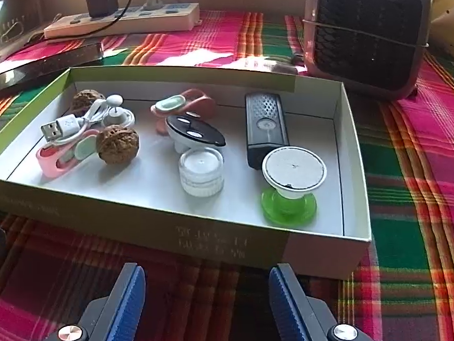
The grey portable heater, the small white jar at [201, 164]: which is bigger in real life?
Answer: the grey portable heater
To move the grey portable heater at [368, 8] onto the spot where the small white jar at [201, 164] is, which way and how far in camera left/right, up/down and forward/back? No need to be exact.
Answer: left 6 inches; down 5 inches; back 1 inch
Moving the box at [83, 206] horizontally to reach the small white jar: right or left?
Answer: right
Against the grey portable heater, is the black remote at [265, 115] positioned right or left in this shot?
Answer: left
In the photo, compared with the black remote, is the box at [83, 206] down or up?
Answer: down
